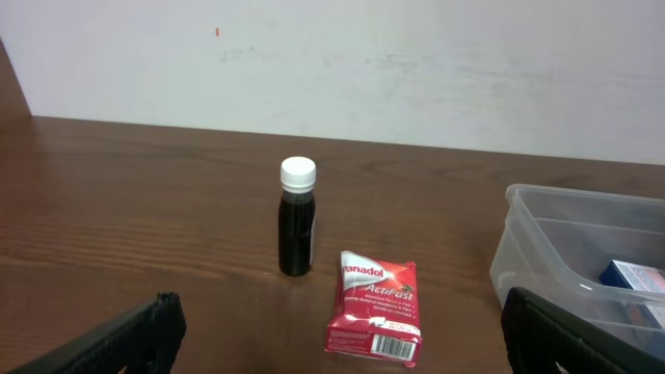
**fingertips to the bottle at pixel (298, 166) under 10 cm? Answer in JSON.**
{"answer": false}

